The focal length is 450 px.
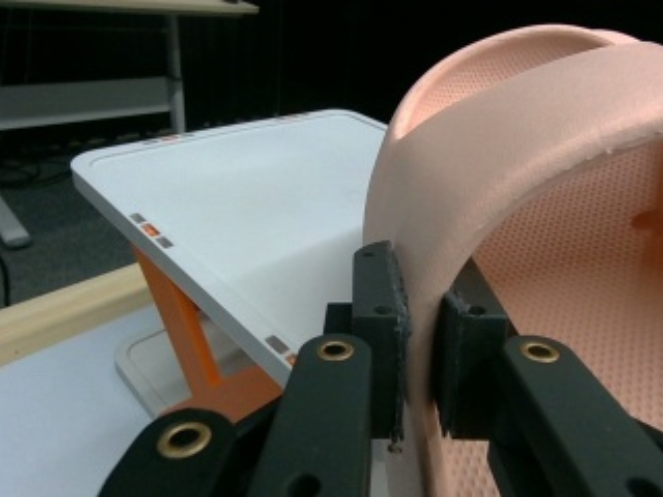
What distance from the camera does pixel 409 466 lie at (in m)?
0.088

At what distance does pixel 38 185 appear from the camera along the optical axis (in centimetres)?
182.8

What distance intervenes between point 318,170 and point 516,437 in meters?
0.255

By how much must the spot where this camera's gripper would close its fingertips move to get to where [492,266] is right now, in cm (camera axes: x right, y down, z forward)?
(5.0, 0.0, 7.5)

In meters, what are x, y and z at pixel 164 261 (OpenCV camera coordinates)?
(-0.075, 0.006, 0.210)

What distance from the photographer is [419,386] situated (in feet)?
0.280

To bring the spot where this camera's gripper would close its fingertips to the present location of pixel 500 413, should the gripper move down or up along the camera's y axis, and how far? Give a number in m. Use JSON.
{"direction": "down", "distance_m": 0.020}

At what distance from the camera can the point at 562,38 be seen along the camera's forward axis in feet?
0.556

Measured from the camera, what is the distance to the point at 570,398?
0.190ft

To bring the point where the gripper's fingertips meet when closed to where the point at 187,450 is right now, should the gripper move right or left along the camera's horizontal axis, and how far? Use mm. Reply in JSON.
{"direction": "left", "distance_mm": 36}

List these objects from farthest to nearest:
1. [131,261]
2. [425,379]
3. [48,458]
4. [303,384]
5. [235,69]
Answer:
1. [235,69]
2. [131,261]
3. [48,458]
4. [425,379]
5. [303,384]

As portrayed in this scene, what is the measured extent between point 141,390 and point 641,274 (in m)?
0.325

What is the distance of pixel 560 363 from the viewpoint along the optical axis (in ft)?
0.216

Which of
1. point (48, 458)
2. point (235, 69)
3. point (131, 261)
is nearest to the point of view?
point (48, 458)

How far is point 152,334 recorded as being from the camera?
38.3 centimetres

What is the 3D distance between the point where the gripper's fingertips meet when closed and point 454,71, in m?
0.104

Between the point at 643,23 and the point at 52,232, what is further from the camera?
the point at 52,232

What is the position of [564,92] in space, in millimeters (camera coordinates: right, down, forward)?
(46, -31, 84)

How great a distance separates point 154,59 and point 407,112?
210.5 cm

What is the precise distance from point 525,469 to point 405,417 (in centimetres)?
2.7

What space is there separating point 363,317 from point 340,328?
1.1cm

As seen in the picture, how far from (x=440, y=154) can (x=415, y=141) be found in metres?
0.022

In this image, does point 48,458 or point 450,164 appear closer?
point 450,164

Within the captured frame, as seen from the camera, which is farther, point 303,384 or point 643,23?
point 643,23

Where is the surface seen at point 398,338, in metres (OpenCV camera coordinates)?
(0.012, 0.015, 0.076)

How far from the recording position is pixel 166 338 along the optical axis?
1.251 feet

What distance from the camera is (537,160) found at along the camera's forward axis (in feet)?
0.244
